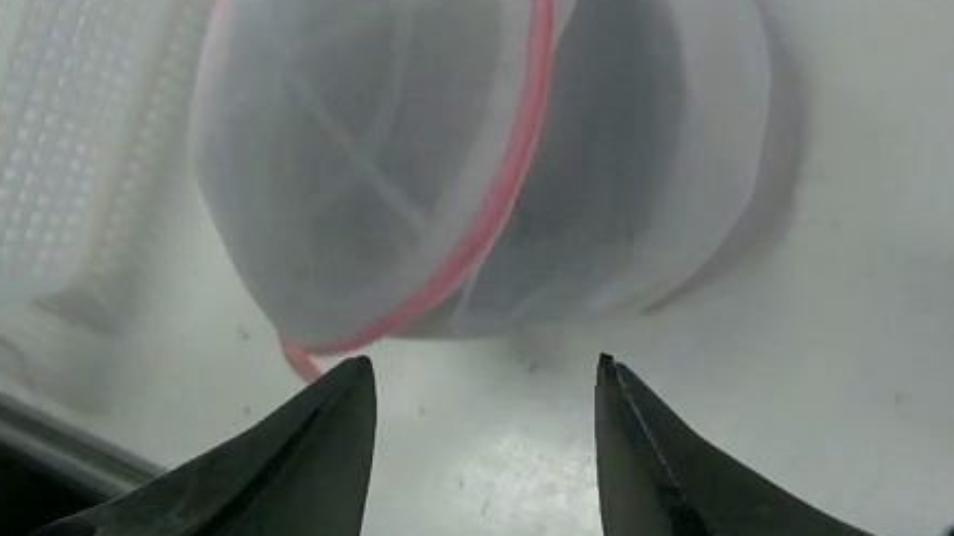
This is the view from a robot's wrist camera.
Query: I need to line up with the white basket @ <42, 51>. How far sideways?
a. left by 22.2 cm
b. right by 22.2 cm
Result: a
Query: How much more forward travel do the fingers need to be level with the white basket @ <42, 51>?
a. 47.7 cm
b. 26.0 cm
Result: b
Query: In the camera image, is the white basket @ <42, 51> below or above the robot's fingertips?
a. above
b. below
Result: a
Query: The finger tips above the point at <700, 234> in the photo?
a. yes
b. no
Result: b
